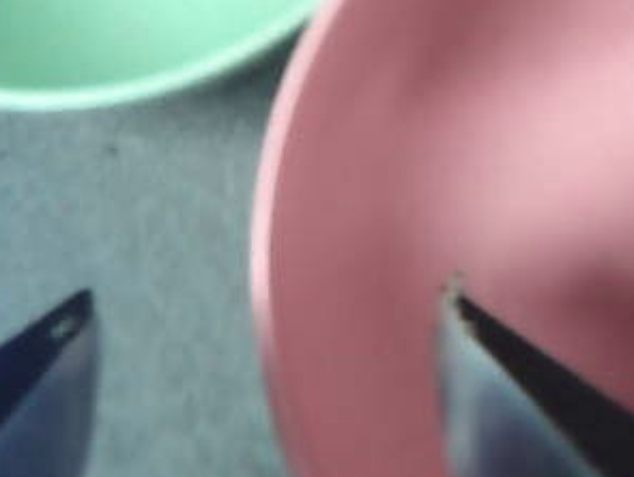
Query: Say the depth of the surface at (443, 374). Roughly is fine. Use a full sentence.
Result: The z-distance from the camera to the surface at (443, 374) is 13 centimetres.
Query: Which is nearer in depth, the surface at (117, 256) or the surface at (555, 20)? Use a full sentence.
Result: From the camera's viewpoint, the closer of the surface at (117, 256) and the surface at (555, 20) is the surface at (555, 20).
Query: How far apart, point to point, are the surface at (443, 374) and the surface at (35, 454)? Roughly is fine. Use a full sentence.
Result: The distance separating the surface at (443, 374) and the surface at (35, 454) is roughly 5 centimetres.
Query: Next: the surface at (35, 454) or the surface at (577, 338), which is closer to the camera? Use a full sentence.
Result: Looking at the surface at (35, 454) and the surface at (577, 338), what sits nearer the lens is the surface at (35, 454).
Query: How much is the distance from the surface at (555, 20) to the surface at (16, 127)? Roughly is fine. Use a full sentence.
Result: From the surface at (555, 20) to the surface at (16, 127) it is 13 centimetres.
